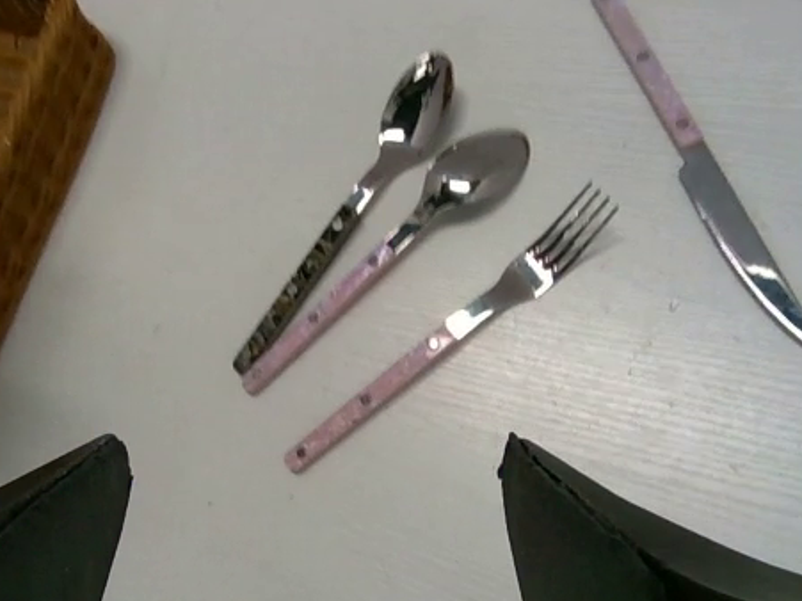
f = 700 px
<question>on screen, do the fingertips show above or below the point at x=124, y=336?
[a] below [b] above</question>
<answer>a</answer>
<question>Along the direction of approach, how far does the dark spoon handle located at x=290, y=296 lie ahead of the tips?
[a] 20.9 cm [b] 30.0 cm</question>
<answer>a</answer>
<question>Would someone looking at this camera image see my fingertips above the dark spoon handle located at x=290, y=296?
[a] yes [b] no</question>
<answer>b</answer>
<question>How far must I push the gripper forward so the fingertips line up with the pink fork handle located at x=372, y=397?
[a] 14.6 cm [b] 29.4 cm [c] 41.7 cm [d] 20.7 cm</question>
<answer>a</answer>
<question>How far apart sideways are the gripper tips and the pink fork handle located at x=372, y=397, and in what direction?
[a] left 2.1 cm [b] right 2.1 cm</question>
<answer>b</answer>
